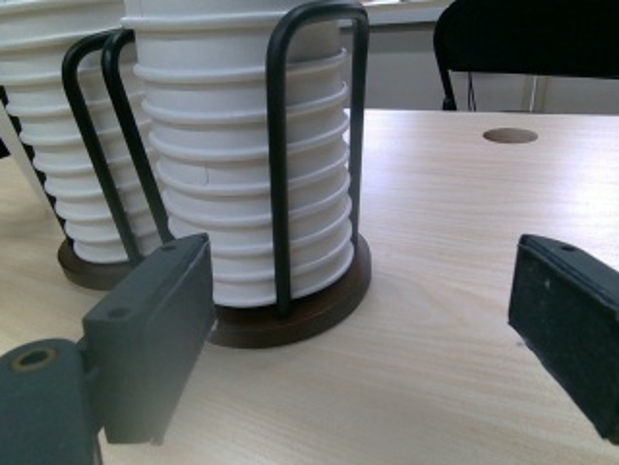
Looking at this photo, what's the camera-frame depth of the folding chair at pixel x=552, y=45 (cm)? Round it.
80 centimeters

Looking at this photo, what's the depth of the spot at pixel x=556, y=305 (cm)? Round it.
8 centimeters

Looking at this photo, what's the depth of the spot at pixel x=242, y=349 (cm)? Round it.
19 centimeters

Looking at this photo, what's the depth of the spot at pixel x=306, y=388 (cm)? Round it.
17 centimeters

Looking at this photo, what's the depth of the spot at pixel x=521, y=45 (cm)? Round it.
84 centimeters

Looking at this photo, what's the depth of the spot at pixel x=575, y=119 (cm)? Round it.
42 centimeters

